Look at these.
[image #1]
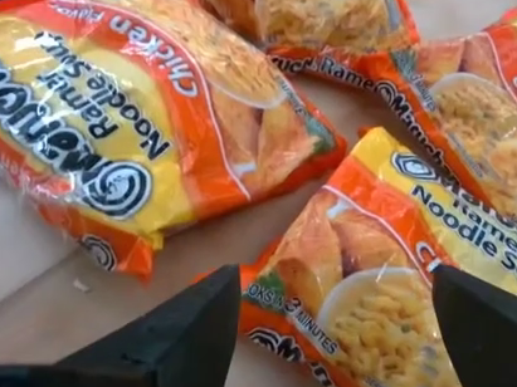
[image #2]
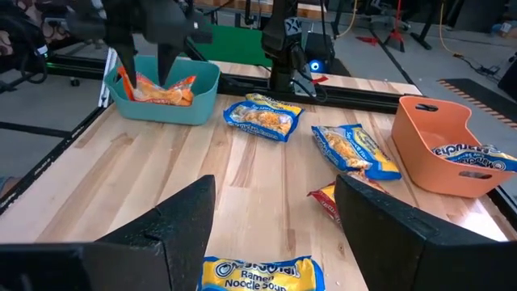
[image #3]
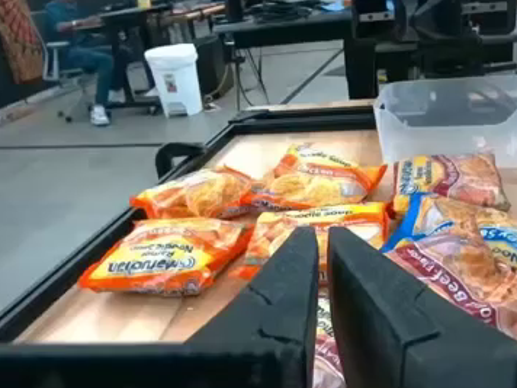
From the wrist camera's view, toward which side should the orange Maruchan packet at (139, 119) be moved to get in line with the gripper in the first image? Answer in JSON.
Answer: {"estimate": "right"}
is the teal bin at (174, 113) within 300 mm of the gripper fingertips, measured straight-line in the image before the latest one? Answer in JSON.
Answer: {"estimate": false}
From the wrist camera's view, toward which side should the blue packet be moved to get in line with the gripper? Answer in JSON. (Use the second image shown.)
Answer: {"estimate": "left"}
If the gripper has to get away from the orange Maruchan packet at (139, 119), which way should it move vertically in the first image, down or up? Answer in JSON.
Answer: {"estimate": "down"}
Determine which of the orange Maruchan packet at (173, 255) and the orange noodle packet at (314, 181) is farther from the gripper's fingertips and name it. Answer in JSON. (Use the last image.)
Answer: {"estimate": "orange noodle packet"}
